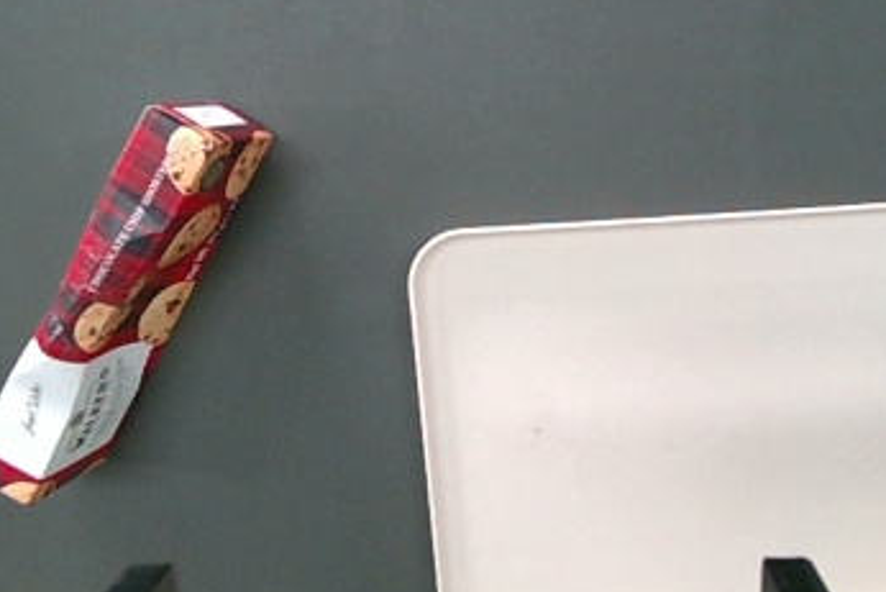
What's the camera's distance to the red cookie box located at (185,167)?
The camera is 51.7 cm from the red cookie box located at (185,167).
